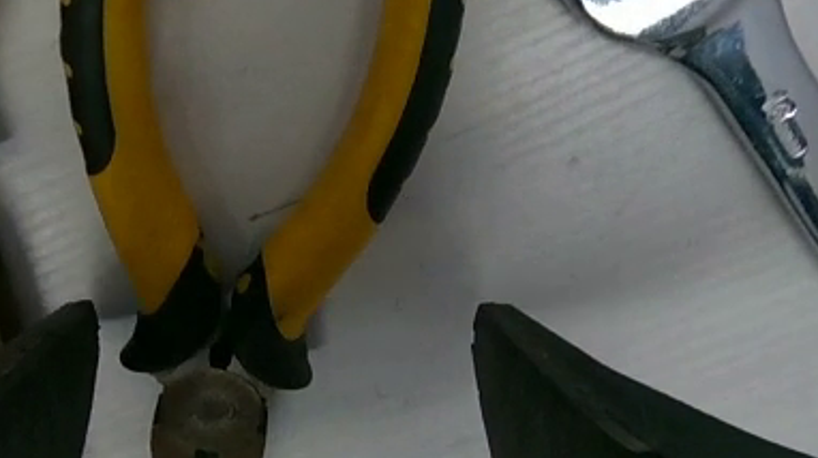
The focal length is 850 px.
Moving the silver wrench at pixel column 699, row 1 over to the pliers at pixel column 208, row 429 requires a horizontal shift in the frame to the left.
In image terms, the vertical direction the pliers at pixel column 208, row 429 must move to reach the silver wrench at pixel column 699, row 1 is up.
